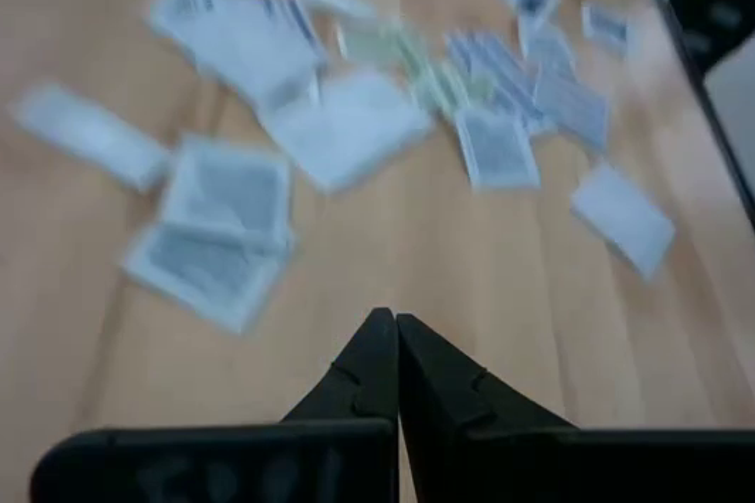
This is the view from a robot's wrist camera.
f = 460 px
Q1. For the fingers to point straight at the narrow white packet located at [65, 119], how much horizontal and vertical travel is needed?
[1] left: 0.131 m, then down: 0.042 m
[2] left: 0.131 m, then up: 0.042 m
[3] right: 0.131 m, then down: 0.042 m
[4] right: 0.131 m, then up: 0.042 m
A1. 2

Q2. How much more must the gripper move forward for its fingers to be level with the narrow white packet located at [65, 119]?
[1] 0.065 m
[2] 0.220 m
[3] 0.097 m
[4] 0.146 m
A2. 3

